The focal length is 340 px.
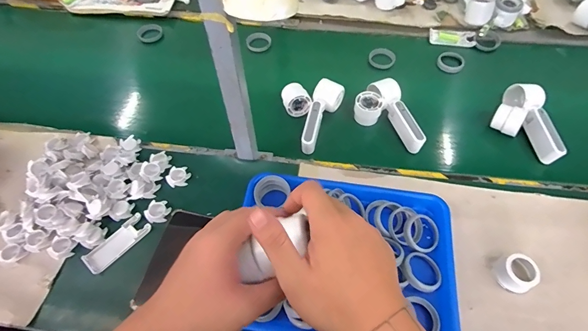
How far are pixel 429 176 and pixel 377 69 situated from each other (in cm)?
32.6

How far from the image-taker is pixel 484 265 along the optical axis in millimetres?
549

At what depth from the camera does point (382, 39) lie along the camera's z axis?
86.1 cm

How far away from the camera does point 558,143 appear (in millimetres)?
645

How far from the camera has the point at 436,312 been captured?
19.27 inches

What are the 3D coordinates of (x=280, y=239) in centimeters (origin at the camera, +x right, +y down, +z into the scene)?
(-1.0, 5.7, 26.5)

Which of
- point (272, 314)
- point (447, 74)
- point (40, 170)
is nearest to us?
point (272, 314)

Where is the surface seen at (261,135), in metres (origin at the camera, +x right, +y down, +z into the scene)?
(-0.063, -0.059, 0.673)

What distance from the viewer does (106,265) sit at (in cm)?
56.2

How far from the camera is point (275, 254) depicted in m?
0.26

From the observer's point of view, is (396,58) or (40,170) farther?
(396,58)

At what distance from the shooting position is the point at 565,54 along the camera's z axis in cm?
88.5

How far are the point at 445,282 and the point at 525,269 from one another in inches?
4.87

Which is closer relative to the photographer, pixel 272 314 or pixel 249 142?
pixel 272 314

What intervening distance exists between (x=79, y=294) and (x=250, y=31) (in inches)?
28.00

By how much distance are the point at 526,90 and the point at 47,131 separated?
0.99 metres

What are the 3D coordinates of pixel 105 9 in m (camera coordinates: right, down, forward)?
(-0.541, -0.448, 0.987)

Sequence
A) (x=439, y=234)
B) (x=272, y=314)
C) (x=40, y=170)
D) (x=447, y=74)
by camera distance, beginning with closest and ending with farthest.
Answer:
(x=272, y=314) < (x=439, y=234) < (x=40, y=170) < (x=447, y=74)

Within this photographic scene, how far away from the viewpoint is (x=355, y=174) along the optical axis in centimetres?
64.9

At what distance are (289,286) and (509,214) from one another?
496 mm

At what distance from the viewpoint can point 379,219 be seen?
564 millimetres

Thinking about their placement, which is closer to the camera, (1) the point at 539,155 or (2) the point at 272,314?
(2) the point at 272,314

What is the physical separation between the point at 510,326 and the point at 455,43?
669 mm
